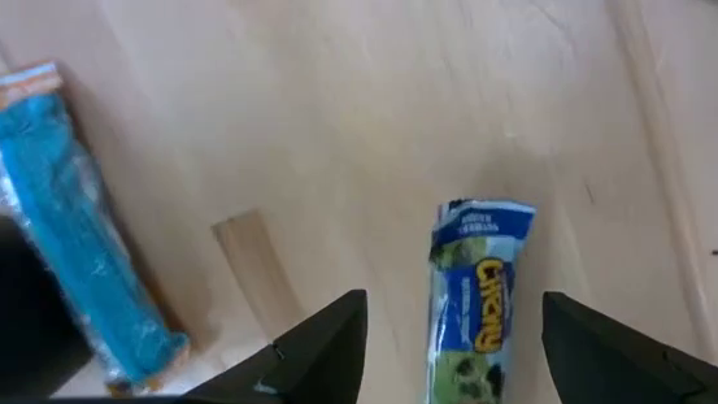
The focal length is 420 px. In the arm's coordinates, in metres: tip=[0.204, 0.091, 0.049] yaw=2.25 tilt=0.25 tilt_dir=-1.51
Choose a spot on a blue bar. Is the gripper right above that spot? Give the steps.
Blue bar: at (75, 224)
Where the gripper would land: (464, 279)
Gap right in the image ~ -0.142 m
Gap up in the image ~ 0.015 m
Image right, in the arm's axes = (cos(yaw), sin(yaw)) = (cos(2.25), sin(2.25)) = (-0.628, 0.778)
Image up, in the arm's axes = (-sin(yaw), cos(yaw)) = (-0.778, -0.628)
Move = gap right * image right + gap up * image up = -0.142 * (-0.628, 0.778) + 0.015 * (-0.778, -0.628) = (0.078, -0.120) m
New position = tip + move = (0.204, 0.091) + (0.078, -0.120) = (0.282, -0.029) m
Length of the move = sqrt(0.078**2 + (-0.120)**2) = 0.143 m
Lined up (within 0.02 m)? 0.143 >= 0.02, so no
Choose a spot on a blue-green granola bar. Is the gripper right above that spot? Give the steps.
Blue-green granola bar: at (477, 328)
Where the gripper would land: (464, 279)
Gap right in the image ~ 0.005 m
Gap up in the image ~ -0.017 m
Image right, in the arm's axes = (cos(yaw), sin(yaw)) = (cos(2.25), sin(2.25)) = (-0.628, 0.778)
Image up, in the arm's axes = (-sin(yaw), cos(yaw)) = (-0.778, -0.628)
Move = gap right * image right + gap up * image up = 0.005 * (-0.628, 0.778) + (-0.017) * (-0.778, -0.628) = (0.010, 0.015) m
New position = tip + move = (0.204, 0.091) + (0.010, 0.015) = (0.214, 0.106) m
Length of the move = sqrt(0.010**2 + 0.015**2) = 0.018 m
Lined up (within 0.02 m)? 0.018 < 0.02, so yes
